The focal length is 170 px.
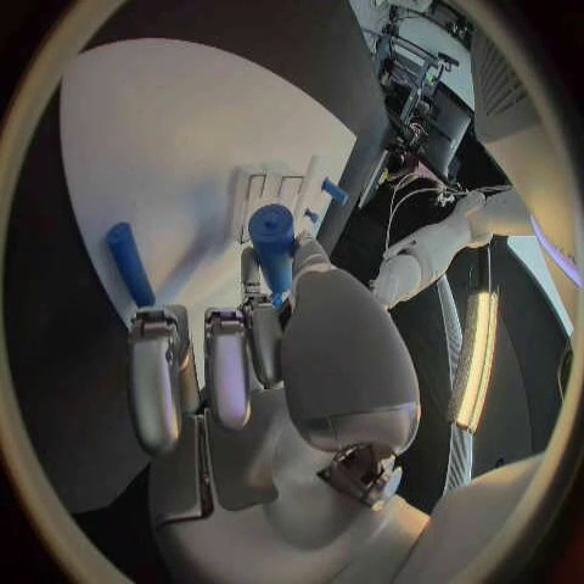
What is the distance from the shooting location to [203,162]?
8.6 cm

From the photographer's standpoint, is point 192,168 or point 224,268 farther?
point 224,268

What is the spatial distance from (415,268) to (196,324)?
402 millimetres

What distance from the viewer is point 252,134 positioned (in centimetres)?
10.2

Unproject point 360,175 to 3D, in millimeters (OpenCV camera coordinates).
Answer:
(232, -292, 443)

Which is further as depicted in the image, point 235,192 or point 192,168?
point 235,192

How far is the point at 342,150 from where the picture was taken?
23.8 centimetres

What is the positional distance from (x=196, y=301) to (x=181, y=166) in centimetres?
10.7

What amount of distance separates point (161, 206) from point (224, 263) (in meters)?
0.088

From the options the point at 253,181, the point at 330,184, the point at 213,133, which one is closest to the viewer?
the point at 213,133

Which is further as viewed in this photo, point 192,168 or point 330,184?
point 330,184

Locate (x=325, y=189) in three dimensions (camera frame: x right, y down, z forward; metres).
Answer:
(0.060, -0.130, 0.240)

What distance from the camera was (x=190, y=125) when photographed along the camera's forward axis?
0.065 meters

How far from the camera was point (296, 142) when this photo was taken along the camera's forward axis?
145 millimetres

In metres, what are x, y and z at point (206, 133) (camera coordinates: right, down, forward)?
(-0.050, -0.077, 0.075)

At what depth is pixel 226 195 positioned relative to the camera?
0.388 feet

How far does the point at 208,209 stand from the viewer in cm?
11.1

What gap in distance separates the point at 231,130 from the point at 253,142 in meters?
0.024

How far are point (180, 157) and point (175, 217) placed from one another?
0.032m

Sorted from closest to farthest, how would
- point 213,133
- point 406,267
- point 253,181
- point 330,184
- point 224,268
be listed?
1. point 213,133
2. point 253,181
3. point 224,268
4. point 330,184
5. point 406,267

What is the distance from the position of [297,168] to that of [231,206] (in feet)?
0.308

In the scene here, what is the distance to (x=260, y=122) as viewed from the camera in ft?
0.329

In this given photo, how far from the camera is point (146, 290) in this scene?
82mm
